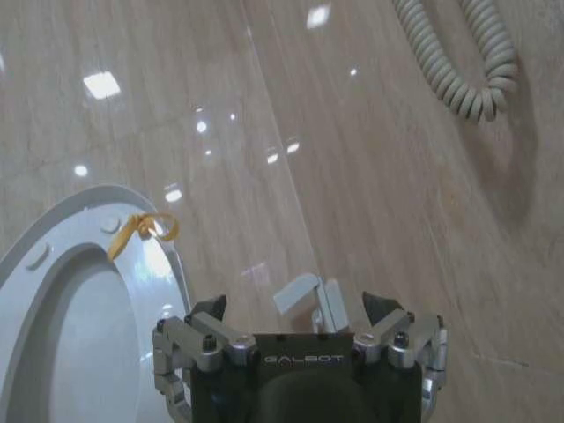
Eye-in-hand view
What's the depth of point x=396, y=223 in this frame in centimeters?
40.2
what is distance of the lid near x=66, y=308 to the camera
(in centimeters)
52.5
Say the depth of point x=265, y=108. (in centimeters)
93.6
